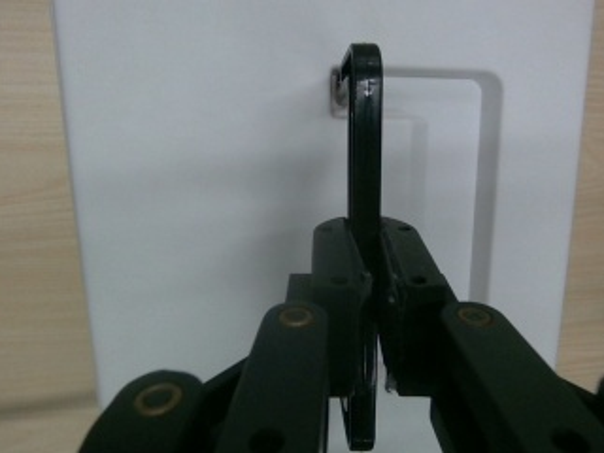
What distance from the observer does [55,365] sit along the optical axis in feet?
0.92

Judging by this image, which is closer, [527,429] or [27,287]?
[527,429]

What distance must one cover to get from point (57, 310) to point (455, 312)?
277 mm

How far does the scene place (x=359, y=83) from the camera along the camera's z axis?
0.310 feet

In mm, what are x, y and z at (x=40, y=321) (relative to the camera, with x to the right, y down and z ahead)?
(-170, 62, 273)

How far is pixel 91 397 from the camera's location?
28.7cm

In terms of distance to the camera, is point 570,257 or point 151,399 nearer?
point 151,399

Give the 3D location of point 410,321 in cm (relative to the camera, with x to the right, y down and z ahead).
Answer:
(2.1, 1.8, 7.8)

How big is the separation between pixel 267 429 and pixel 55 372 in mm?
290

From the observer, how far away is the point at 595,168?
1.014ft

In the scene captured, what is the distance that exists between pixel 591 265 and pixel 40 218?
0.41 m

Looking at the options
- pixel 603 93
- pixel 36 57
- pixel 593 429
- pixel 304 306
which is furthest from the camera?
pixel 603 93

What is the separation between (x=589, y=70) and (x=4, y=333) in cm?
44.8

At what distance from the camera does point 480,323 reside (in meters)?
0.07

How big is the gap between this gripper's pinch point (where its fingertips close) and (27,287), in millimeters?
249

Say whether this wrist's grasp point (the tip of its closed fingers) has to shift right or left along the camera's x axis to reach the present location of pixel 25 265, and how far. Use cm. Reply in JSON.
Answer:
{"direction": "left", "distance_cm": 19.1}

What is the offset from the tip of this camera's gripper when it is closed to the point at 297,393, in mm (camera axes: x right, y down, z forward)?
(-17, 16, -56)

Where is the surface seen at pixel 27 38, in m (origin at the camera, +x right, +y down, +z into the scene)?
(-0.158, -0.108, 0.241)

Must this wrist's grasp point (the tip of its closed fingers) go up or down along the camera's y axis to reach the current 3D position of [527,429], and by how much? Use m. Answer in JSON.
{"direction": "down", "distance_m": 0.018}

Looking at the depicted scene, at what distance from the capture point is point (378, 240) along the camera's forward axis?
0.347ft

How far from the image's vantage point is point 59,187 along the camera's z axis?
25.7cm

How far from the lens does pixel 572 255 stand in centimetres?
32.1

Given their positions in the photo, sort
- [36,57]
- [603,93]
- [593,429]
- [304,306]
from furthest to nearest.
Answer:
[603,93] → [36,57] → [304,306] → [593,429]

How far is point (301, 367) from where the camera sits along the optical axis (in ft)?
0.20

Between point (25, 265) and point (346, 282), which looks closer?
point (346, 282)

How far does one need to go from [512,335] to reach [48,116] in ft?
0.89

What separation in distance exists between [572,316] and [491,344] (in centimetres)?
33.8
